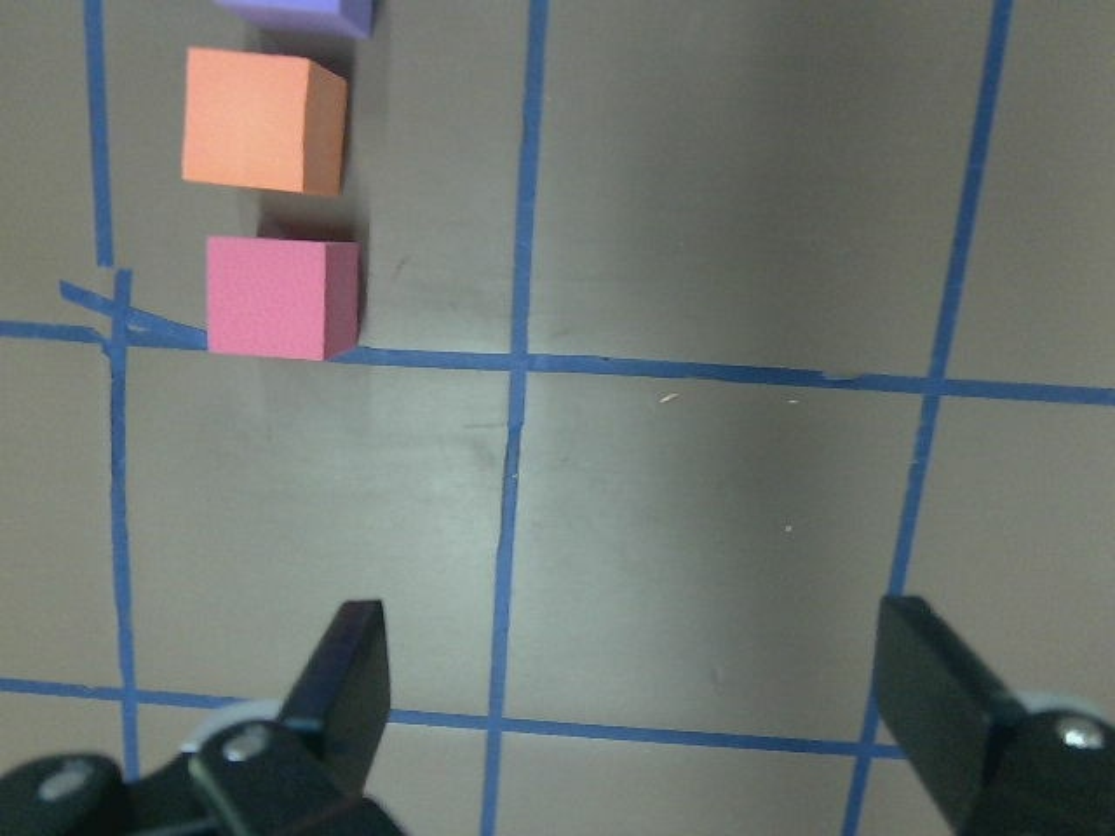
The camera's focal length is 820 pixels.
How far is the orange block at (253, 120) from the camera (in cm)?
39.7
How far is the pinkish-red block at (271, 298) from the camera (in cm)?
42.1
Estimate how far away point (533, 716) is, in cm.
52.6
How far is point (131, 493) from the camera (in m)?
0.49
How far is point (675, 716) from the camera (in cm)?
52.4
